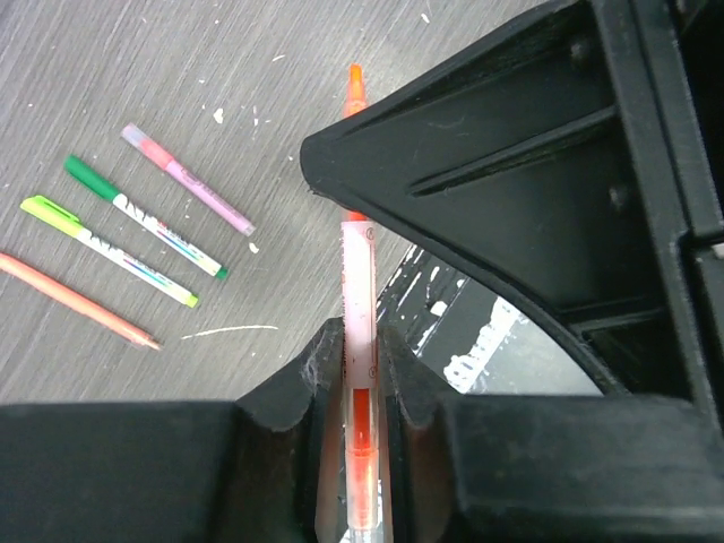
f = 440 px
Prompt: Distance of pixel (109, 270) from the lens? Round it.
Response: 35cm

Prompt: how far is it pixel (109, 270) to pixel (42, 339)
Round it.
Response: 8cm

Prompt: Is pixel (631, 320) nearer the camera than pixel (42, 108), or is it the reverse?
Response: pixel (631, 320)

